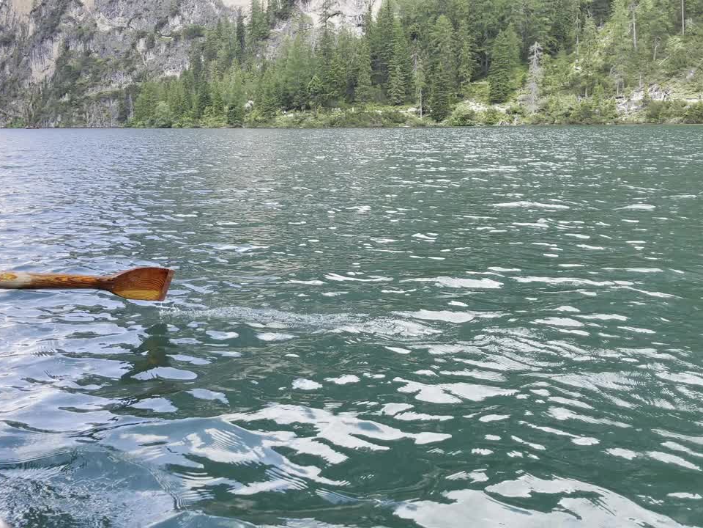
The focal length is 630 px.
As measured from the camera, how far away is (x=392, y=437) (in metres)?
6.38

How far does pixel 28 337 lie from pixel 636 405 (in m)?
8.18

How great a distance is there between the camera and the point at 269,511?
16.7 feet

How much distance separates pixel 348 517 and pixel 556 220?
50.3 ft

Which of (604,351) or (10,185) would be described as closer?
(604,351)

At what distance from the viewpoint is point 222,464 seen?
19.1 ft

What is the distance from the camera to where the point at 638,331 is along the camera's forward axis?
9360mm

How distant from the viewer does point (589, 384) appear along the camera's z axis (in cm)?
761

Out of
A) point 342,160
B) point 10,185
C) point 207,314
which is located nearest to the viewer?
point 207,314

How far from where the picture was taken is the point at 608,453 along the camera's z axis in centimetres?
612

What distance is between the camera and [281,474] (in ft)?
18.6

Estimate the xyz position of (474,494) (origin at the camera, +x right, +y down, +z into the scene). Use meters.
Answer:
(1.03, 1.94, 5.43)

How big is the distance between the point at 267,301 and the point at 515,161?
31.6m

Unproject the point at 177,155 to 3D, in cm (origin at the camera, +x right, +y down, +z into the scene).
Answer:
(-1425, -885, 5110)

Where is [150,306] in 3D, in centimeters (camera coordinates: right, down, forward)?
(-349, 73, 1080)

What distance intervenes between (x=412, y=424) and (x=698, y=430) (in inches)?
111

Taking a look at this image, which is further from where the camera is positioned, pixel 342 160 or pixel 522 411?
pixel 342 160

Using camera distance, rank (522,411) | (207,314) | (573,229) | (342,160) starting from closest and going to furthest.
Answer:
(522,411), (207,314), (573,229), (342,160)

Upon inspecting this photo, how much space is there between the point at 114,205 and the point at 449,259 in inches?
554

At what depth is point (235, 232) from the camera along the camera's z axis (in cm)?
1742

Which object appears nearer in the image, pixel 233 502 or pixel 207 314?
pixel 233 502

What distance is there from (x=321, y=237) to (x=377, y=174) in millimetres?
17337

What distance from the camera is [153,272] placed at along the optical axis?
29.1 ft
